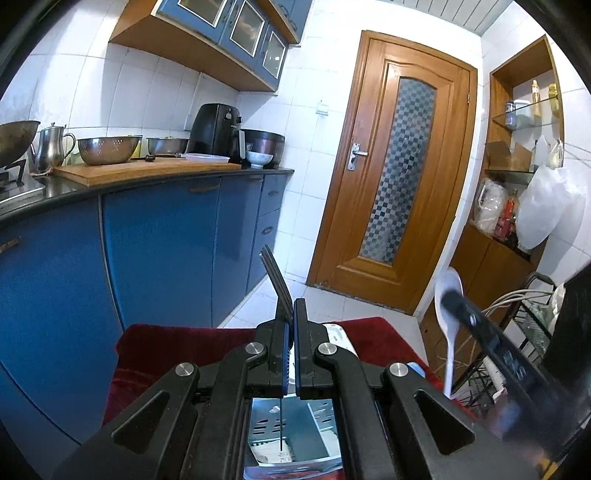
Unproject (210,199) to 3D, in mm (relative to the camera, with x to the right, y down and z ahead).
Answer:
(-292, -162, 738)

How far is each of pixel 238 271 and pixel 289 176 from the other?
2.414 feet

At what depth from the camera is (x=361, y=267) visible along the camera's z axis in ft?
5.09

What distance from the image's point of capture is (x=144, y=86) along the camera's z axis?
26.24 inches

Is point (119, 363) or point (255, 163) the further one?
point (255, 163)

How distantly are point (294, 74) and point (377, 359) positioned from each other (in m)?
1.65

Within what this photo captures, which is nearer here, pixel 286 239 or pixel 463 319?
pixel 463 319

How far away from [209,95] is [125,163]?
960mm

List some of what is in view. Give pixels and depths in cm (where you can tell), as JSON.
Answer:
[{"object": "air fryer", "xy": [216, 129], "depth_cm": 90.8}, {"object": "wooden door", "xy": [399, 174], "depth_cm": 129.4}, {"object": "dark red cloth", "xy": [185, 343], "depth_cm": 33.4}, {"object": "metal fork", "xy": [272, 275]}, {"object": "light blue utensil caddy", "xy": [292, 436], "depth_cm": 18.9}]

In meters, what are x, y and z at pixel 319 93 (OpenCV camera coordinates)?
(0.162, -1.014, 1.251)

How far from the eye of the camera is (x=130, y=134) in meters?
0.73

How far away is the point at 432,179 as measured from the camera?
123.1 cm

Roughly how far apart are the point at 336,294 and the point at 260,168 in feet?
3.50

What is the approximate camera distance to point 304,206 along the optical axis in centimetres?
153.0

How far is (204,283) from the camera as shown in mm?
850

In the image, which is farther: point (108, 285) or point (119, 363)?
point (108, 285)

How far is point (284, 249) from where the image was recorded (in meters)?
1.67

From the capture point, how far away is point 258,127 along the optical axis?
1.43 meters
